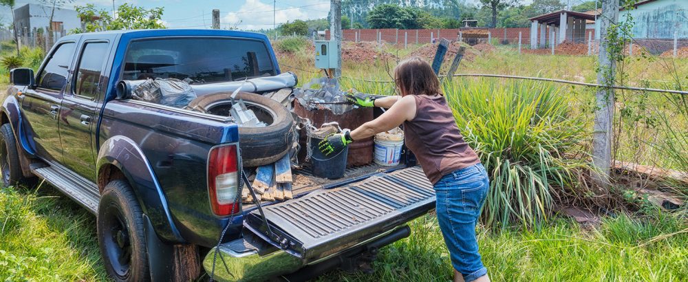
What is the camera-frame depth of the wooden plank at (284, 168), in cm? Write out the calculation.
Opposite edges: (286, 154), (287, 183)
Actual size across the line of sight ≈ 18.8 cm
Size in the image = √((287 - 286)² + (183 - 154)²) = 29 px
Focal length ≈ 510 px
Distance from the camera = focal length × actual size / size in the image = 510 × 18.8 / 29 = 330.6 cm
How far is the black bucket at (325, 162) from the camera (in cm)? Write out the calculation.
Opposite edges: (321, 139), (321, 178)
Actual size across the line of sight ≈ 27.3 cm
Size in the image = 178 - 139 = 39 px
Distance from the camera = focal length × actual size / size in the image = 510 × 27.3 / 39 = 357.0 cm
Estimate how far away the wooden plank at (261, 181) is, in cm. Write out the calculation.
Opposite edges: (268, 165), (261, 194)
Actual size across the line of sight ≈ 19.2 cm
Size in the image = √((268 - 261)² + (194 - 165)²) = 30 px
Distance from the camera = focal length × actual size / size in the image = 510 × 19.2 / 30 = 326.4 cm
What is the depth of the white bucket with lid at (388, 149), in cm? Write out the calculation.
Opposite edges: (390, 129), (390, 166)
Actual size across the line of sight ≈ 29.0 cm
Size in the image = 166 - 129 = 37 px
Distance from the camera = focal length × actual size / size in the image = 510 × 29.0 / 37 = 399.7 cm
